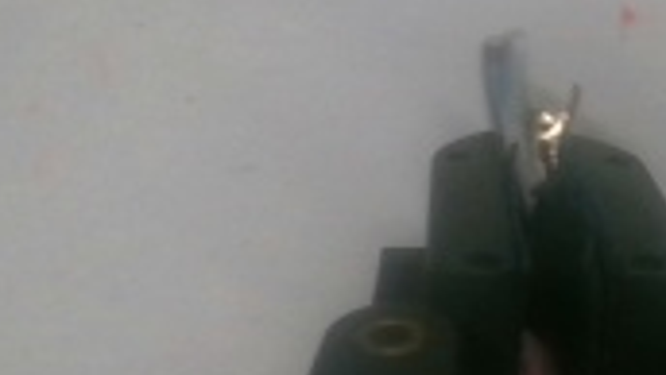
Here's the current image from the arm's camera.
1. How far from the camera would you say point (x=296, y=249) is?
The depth is 12.4 centimetres.
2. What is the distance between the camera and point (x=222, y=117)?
The depth is 14.1 centimetres.
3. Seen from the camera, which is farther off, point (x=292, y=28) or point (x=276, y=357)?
That would be point (x=292, y=28).
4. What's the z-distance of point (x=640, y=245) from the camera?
Roughly 7.7 centimetres from the viewpoint.
